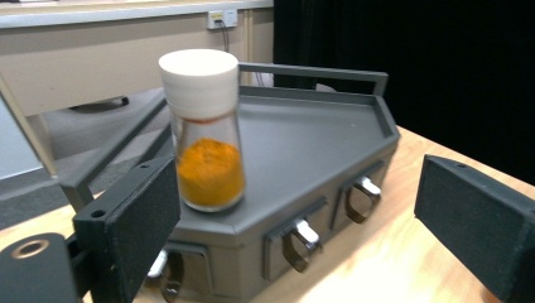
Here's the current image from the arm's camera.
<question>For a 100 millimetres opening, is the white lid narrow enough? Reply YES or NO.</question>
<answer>YES</answer>
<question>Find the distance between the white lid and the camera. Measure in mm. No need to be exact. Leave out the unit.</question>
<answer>178</answer>
